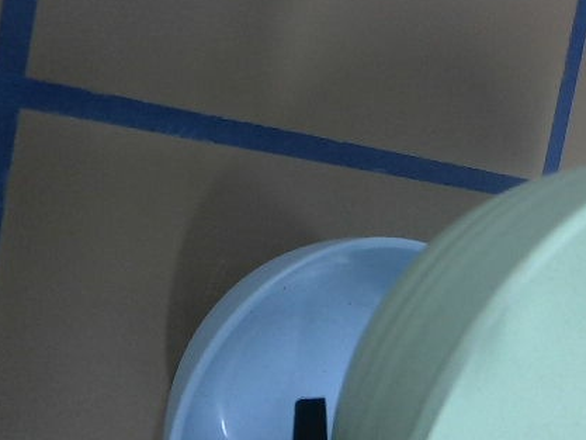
distance between the blue bowl at (271, 388) and the spot at (218, 238): 64 mm
measured depth of the spot at (218, 238): 245 mm
the green bowl at (565, 359) camera depth: 180 mm
Euclidean distance the spot at (37, 45) to the green bowl at (565, 359): 186 mm
sensor-to-spot at (416, 432) distance: 108 mm
depth at the blue bowl at (271, 388): 257 mm
the spot at (35, 197) depth estimate: 216 mm
